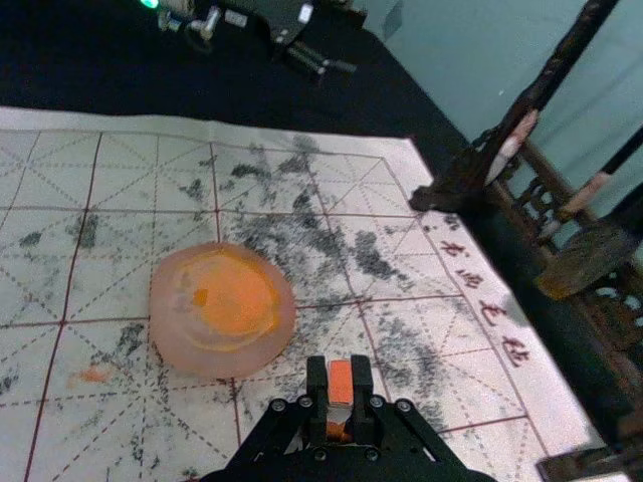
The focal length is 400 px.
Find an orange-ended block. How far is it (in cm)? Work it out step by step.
Pixel: (340, 381)
Endpoints: (341, 360), (341, 404)
Apparent span = 404 - 360 = 44 px
Actual span ≈ 1.6 cm
Distance from the camera = focal length × actual span / apparent span = 400 × 1.6 / 44 = 14.5 cm
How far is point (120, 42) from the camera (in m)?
0.50
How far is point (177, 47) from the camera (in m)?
0.53
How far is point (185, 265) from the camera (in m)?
0.28
